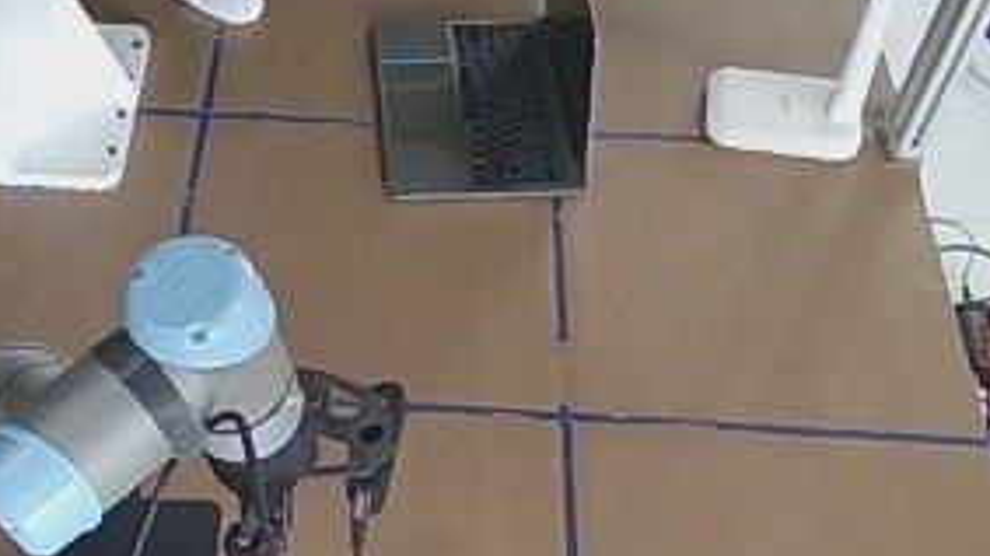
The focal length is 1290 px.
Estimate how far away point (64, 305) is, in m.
1.317
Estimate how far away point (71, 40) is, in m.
1.399
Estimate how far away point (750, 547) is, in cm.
115.8
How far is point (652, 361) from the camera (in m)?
1.281
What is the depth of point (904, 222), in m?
1.394
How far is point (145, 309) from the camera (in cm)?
69.0
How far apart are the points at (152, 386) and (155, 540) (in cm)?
47.3
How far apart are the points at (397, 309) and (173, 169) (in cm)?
31.9
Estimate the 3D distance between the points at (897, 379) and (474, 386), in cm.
41.6
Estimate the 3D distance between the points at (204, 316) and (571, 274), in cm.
74.7
